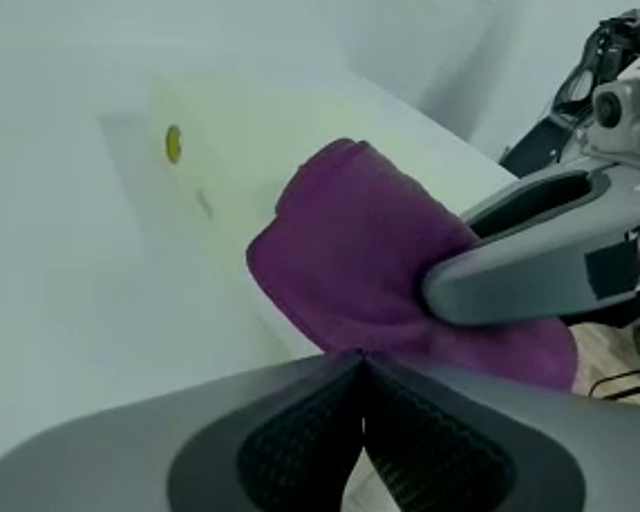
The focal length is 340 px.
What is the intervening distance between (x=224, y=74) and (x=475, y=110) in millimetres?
1249

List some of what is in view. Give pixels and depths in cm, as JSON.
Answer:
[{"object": "cloth", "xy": [352, 242], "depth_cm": 12.6}]

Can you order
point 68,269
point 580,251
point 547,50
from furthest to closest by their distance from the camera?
point 547,50 > point 68,269 > point 580,251

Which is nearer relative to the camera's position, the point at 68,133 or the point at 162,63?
the point at 68,133

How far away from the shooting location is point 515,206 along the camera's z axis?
143mm

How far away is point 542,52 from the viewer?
1359 millimetres

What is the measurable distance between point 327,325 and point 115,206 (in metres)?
0.20

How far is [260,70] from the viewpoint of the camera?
0.52m

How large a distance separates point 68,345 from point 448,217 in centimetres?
19.7

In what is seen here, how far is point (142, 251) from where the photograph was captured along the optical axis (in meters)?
0.22

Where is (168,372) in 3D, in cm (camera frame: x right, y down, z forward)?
(-7.9, 6.2, 17.4)

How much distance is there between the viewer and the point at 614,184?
97 millimetres

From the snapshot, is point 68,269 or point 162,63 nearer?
point 68,269

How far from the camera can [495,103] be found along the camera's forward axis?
139.5cm

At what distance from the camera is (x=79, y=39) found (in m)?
0.39

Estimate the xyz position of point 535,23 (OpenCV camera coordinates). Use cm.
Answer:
(97.6, -104.2, 111.8)

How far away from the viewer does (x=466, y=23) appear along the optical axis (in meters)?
0.86

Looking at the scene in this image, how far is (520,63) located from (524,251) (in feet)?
5.68
